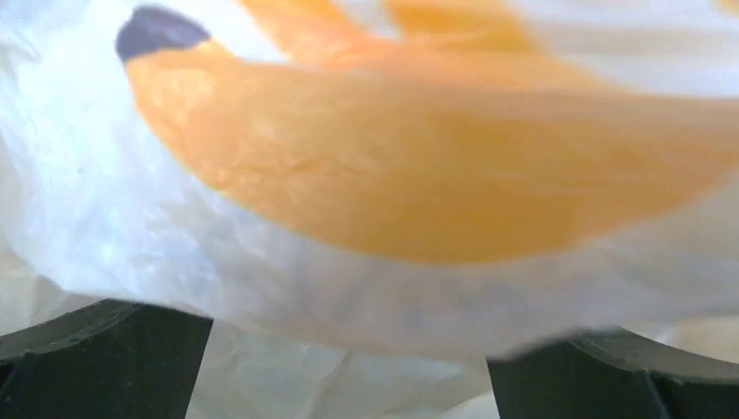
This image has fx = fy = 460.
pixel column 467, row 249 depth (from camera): 18.7 centimeters.
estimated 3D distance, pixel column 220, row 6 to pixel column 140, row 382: 16.7 centimeters.
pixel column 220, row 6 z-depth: 20.4 centimeters.
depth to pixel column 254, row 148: 17.9 centimeters.
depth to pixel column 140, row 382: 9.8 centimeters.
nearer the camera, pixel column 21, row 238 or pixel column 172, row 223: Pixel column 172, row 223.
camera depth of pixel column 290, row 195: 17.8 centimeters.
